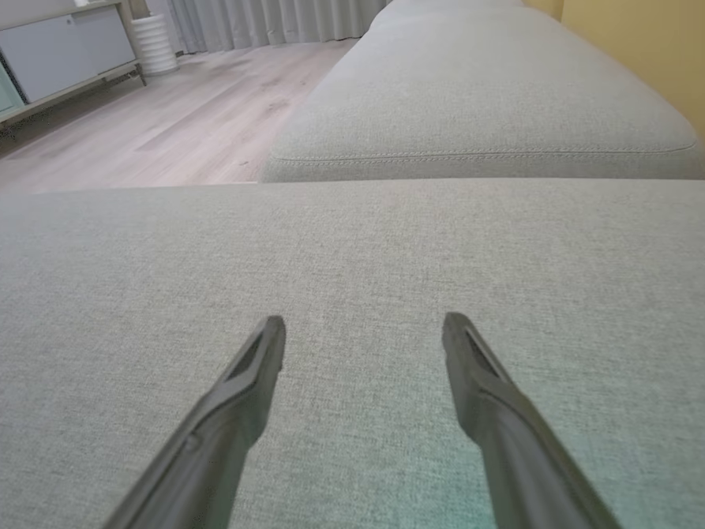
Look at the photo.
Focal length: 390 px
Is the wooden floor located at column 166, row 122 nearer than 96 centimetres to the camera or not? no
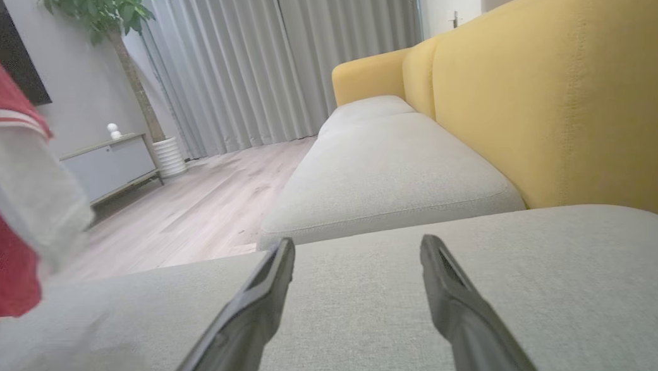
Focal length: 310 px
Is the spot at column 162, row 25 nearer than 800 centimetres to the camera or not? yes
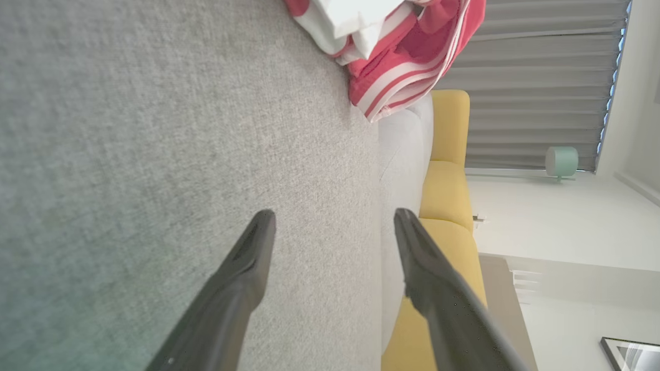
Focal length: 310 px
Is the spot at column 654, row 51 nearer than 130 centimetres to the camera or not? no
